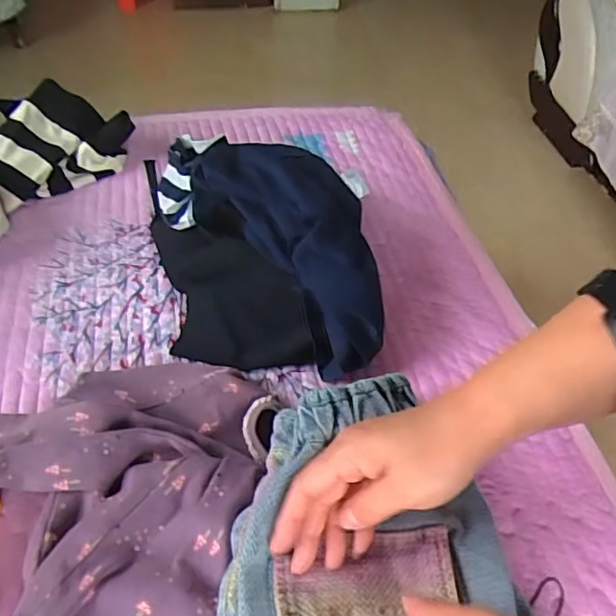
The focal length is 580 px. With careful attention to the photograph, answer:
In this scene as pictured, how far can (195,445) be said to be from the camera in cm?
43.2

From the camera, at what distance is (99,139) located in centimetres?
70.3

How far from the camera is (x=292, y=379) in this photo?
505 millimetres

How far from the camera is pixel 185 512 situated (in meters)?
0.397

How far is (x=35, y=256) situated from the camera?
60.9cm

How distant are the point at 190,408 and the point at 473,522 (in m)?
0.229

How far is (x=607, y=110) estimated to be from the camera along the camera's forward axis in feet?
4.599

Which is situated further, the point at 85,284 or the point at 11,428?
the point at 85,284

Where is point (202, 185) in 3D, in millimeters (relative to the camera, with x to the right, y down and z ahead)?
(-96, -112, 529)

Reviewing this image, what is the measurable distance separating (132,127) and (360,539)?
559 mm

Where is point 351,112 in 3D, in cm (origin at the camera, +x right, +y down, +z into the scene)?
(6.1, -27.6, 81.8)

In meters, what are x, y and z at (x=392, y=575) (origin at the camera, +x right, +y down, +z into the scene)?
(0.055, 0.173, 0.376)

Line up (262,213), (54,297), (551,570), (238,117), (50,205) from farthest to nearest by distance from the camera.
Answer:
(238,117) > (50,205) > (54,297) > (262,213) > (551,570)

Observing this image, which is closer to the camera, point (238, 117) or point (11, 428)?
point (11, 428)

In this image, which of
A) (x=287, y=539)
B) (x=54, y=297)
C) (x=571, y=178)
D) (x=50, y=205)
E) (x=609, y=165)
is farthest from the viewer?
(x=571, y=178)

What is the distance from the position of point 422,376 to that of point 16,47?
6.380 ft

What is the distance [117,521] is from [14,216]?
15.78 inches

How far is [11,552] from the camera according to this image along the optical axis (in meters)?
0.407

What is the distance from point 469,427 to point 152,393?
260 millimetres

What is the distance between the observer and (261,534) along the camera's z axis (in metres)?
0.355

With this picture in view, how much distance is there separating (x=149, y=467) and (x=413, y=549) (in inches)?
7.60

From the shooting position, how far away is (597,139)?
57.52 inches

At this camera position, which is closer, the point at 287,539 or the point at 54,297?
the point at 287,539
